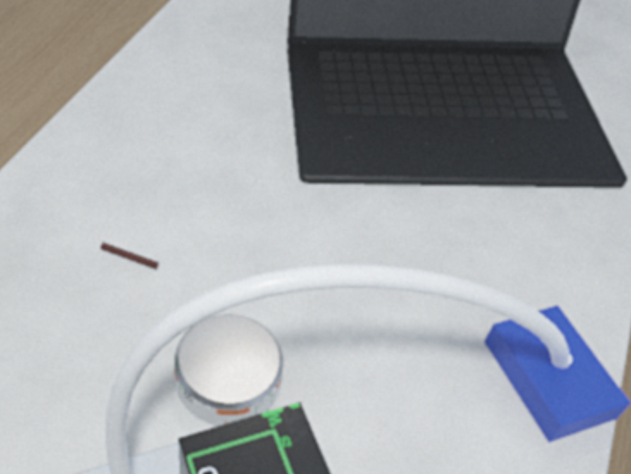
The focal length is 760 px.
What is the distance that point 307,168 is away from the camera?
0.757 metres

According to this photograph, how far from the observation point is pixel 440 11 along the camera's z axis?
88.6 cm

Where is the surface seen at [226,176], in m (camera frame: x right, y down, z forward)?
(-0.089, -0.061, 0.753)

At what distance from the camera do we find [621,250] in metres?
0.748

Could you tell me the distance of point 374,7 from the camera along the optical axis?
2.867 ft

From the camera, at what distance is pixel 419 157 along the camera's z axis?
30.88 inches

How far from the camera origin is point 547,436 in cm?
60.5

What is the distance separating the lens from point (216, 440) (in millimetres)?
364

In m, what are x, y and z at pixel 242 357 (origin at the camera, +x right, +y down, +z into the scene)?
(-0.057, 0.093, 0.582)

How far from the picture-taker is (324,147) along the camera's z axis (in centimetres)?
77.9

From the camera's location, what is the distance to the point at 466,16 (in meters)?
0.894
